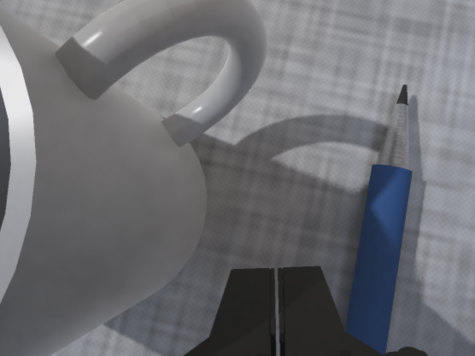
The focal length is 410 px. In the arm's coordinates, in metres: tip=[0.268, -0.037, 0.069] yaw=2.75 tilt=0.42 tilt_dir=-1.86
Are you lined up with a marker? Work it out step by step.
Marker: at (382, 235)
Going straight down, the gripper lands at: (281, 261)
Offset right in the picture ~ 0.032 m
Offset up in the picture ~ 0.008 m
Picture right, in the arm's axes = (cos(yaw), sin(yaw)) = (cos(2.75), sin(2.75)) = (-0.924, 0.382)
Picture up, in the arm's axes = (-sin(yaw), cos(yaw)) = (-0.382, -0.924)
Move = offset right * picture right + offset up * picture up = 0.032 * (-0.924, 0.382) + 0.008 * (-0.382, -0.924) = (-0.033, 0.005) m
New position = tip + move = (0.268, -0.037) + (-0.033, 0.005) = (0.235, -0.032) m
Length of the move = sqrt((-0.033)**2 + 0.005**2) = 0.033 m
Lined up (within 0.02 m)? 0.033 >= 0.02, so no
